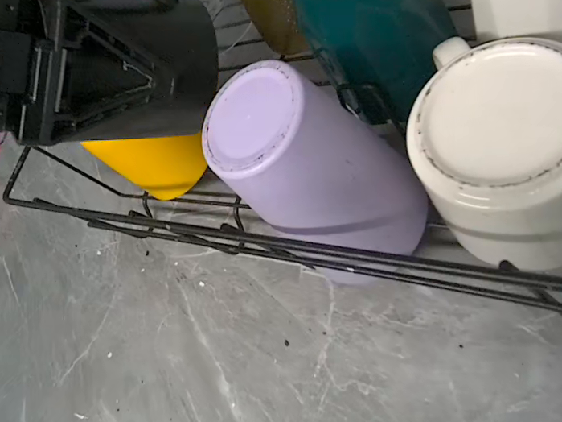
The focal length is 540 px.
<question>What is the Euclidean distance between the black mug near 187,40 and the spot at pixel 475,84?
A. 0.147 m
B. 0.315 m
C. 0.675 m</question>
<answer>A. 0.147 m</answer>
<question>Which one's nearer, the spot at pixel 87,311 or the black mug near 187,40?
A. the black mug near 187,40
B. the spot at pixel 87,311</question>
<answer>A. the black mug near 187,40</answer>
<question>So is the spot at pixel 154,348 further from the camera than 0.76 m, would you say?
A. Yes
B. No</question>
<answer>B. No</answer>
<question>Depth estimate for the spot at pixel 475,84, please.
A. 0.515 m
B. 0.068 m
C. 0.133 m
D. 0.262 m</question>
<answer>D. 0.262 m</answer>
<question>i need the depth for the spot at pixel 486,337
A. 0.323 m
B. 0.642 m
C. 2.536 m
D. 1.276 m</question>
<answer>A. 0.323 m</answer>
<question>Okay, the spot at pixel 188,419 versus the spot at pixel 245,77: which one's closer to the camera?
A. the spot at pixel 188,419
B. the spot at pixel 245,77</question>
<answer>B. the spot at pixel 245,77</answer>
